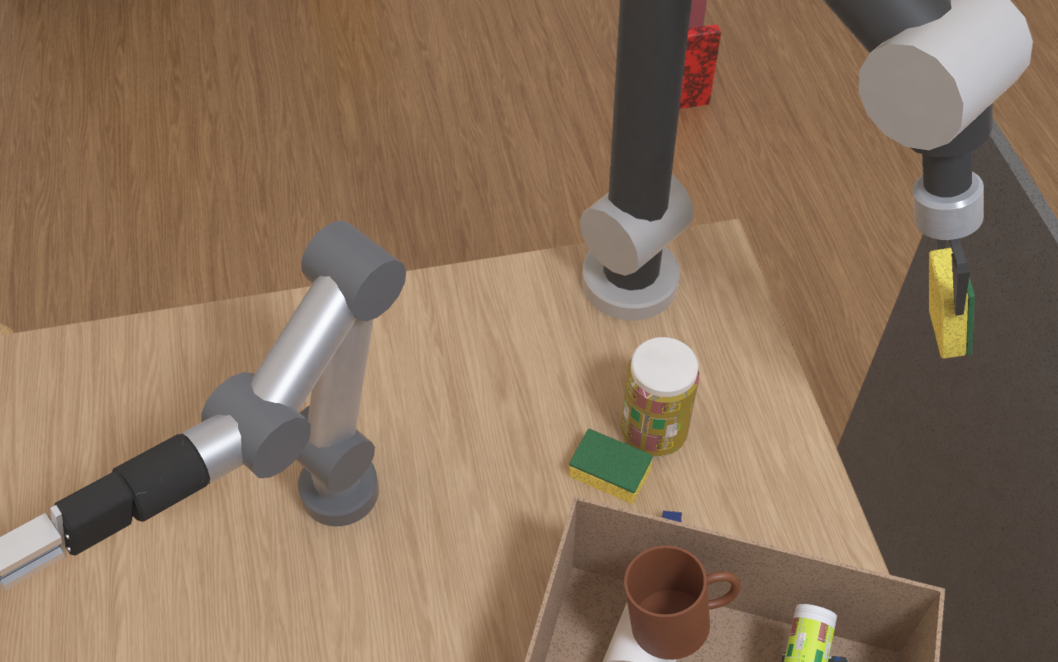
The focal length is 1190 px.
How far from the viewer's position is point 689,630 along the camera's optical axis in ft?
4.090

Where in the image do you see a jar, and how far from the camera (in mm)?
[660, 395], 1423 mm

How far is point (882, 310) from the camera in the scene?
277.4 cm

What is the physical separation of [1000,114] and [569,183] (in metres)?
1.179

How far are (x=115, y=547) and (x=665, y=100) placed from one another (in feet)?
2.801

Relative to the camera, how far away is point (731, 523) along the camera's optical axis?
1.479 metres

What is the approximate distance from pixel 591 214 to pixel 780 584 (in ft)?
1.747

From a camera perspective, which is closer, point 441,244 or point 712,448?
point 712,448

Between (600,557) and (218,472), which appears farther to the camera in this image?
(600,557)

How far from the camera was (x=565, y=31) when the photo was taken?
3369 mm

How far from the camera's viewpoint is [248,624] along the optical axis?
1.398 m

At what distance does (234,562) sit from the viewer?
4.744 feet

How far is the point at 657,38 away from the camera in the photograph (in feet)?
4.295

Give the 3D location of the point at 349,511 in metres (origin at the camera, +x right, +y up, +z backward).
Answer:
(-0.219, -0.220, -1.451)

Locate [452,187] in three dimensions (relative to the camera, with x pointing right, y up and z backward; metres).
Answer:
(-0.193, 0.361, -3.006)

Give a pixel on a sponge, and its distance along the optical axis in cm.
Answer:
(943,308), 121.9 cm

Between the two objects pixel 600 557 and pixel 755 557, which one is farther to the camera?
pixel 600 557

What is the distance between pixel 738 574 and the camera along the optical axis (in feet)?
4.386

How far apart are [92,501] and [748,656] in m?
0.745
